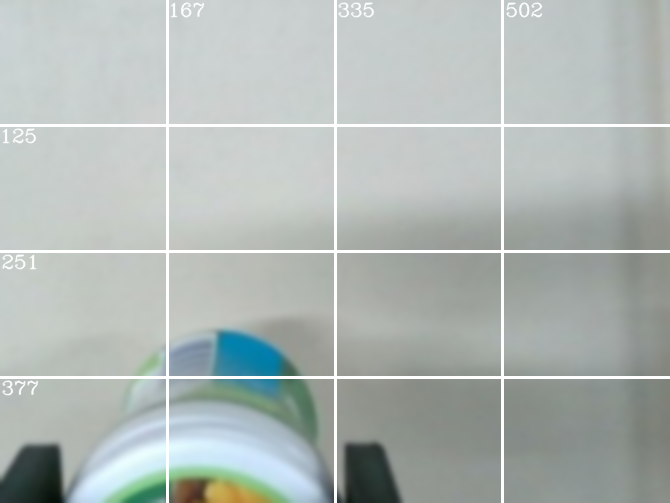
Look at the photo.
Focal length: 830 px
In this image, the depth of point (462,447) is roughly 281 millimeters.
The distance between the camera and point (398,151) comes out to 262 millimeters.
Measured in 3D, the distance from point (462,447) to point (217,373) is 124 millimeters.
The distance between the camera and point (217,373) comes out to 184 millimeters.
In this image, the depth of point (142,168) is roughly 257 millimeters.
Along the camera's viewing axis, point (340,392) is 275 millimeters out.
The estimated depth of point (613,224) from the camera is 271 millimeters.
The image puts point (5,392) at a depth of 267 millimeters.
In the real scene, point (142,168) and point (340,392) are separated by 97 millimeters, point to point.
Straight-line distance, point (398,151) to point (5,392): 150 millimeters.
